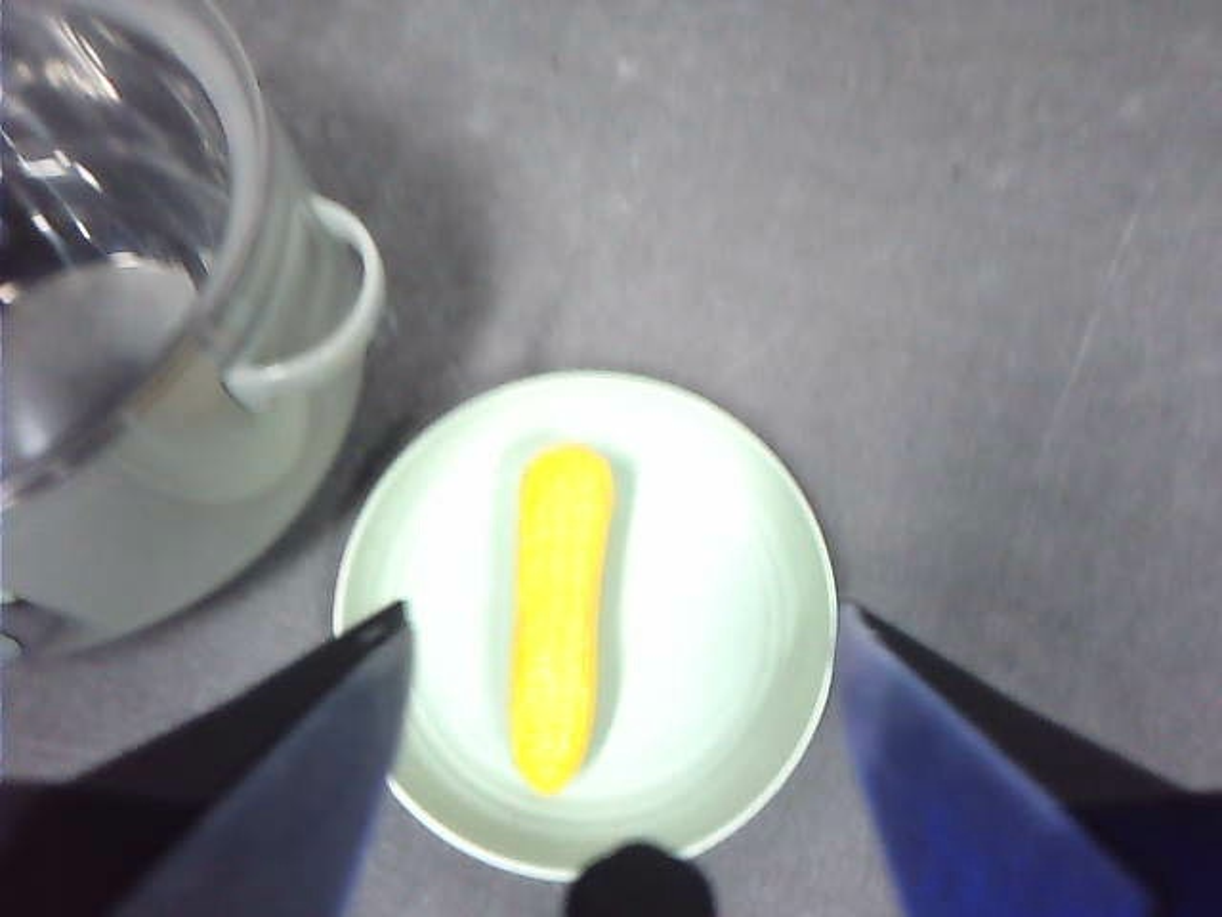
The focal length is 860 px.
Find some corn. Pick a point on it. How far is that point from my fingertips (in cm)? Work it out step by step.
Where the fingertips would meet: at (625, 622), depth ≈ 13.4 cm
Corn: at (556, 612), depth ≈ 32.7 cm
Forward = object depth - fingertip depth = 32.7 - 13.4 = 19.3 cm
Right of the fingertips ≈ -2.6 cm
Down from the fingertips ≈ 3.4 cm
Distance = sqrt(forward^2 + right^2 + down^2) = sqrt(19.3^2 + (-2.6)^2 + 3.4^2) = 19.8 cm
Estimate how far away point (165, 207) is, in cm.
37.3
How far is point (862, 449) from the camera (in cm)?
40.1
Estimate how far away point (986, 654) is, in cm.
36.7
